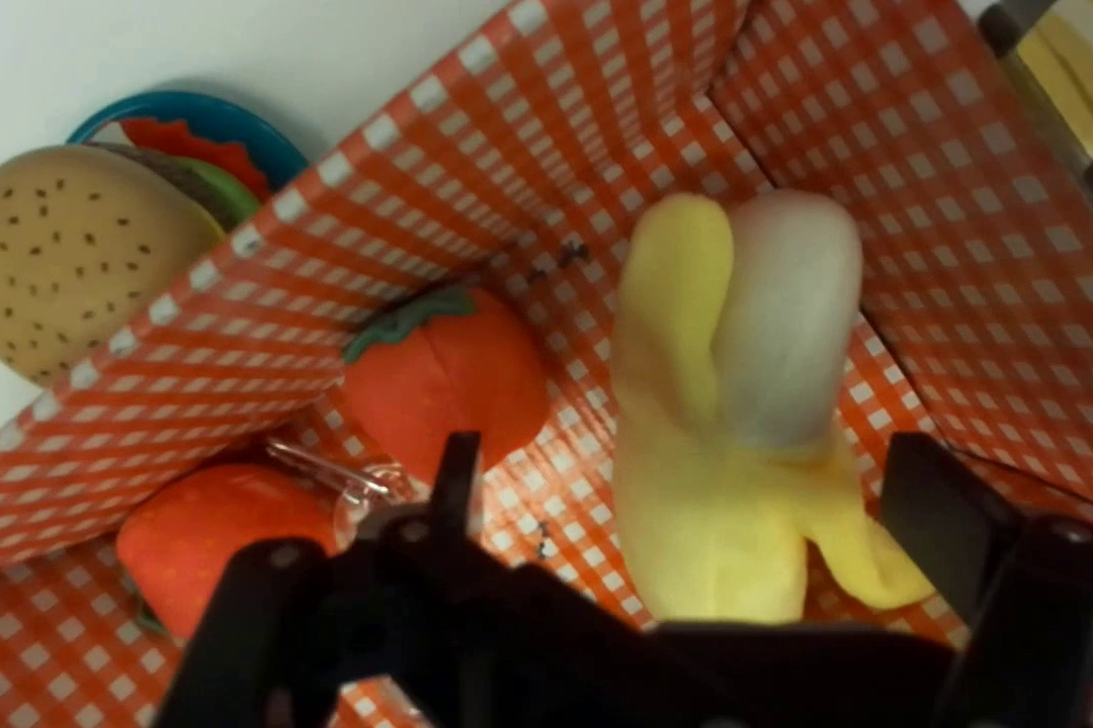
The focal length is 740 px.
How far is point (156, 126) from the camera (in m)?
0.20
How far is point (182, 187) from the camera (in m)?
0.18
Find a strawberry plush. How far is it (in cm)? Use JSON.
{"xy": [223, 535], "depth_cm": 20.0}
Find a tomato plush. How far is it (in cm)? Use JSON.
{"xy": [449, 375], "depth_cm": 18.3}
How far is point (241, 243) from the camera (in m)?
0.13
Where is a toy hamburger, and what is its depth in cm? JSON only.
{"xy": [75, 263], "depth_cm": 16.8}
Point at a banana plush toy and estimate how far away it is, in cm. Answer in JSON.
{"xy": [691, 507], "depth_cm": 17.1}
